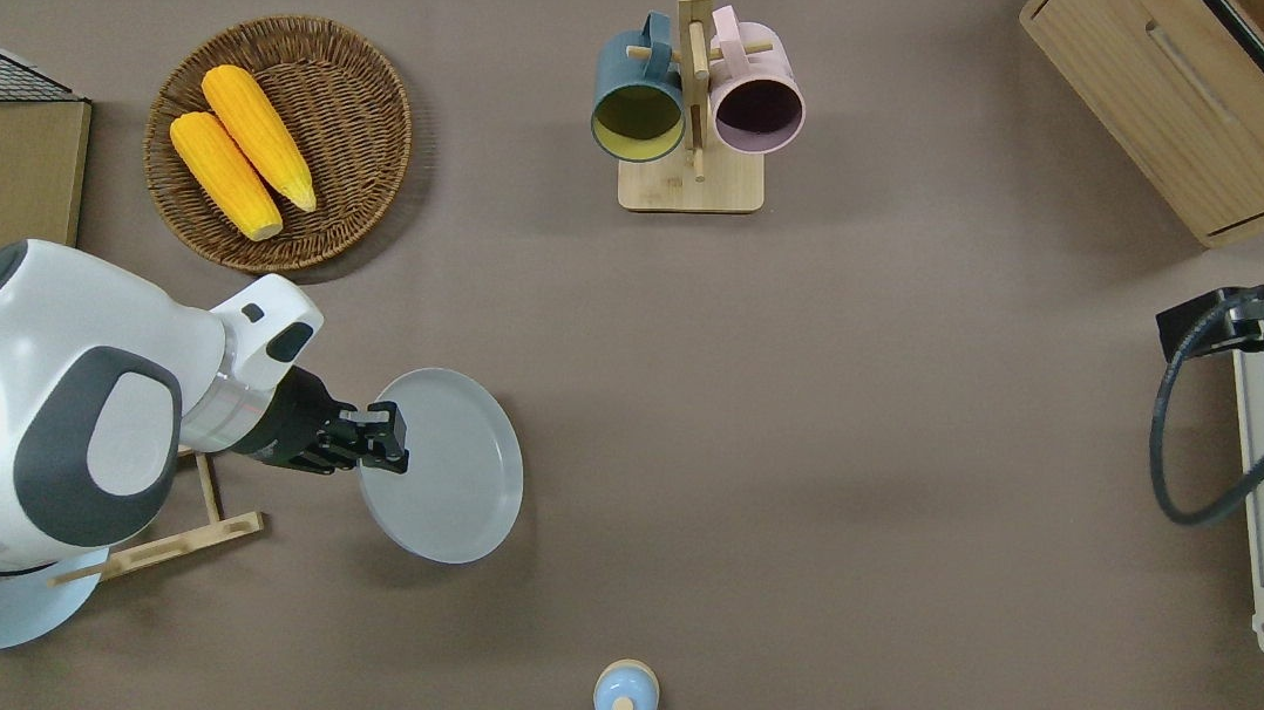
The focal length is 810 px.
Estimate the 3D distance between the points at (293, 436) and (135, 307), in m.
0.15
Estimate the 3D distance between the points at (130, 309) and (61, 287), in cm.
3.8
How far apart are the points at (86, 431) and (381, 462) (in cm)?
28.9
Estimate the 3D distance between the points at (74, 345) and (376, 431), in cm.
22.7
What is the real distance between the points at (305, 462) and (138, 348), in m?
0.23
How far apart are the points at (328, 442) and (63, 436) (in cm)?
22.5
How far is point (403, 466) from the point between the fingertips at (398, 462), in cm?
1.3
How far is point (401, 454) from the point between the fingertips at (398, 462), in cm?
2.5
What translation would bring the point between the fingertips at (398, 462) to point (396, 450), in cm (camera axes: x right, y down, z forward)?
0.8, -1.5, -2.3
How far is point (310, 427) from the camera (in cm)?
61.2
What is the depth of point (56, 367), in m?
0.45
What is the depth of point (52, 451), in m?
0.42
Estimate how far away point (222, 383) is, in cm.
54.0
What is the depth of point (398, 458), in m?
0.72
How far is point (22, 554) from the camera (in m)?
0.43
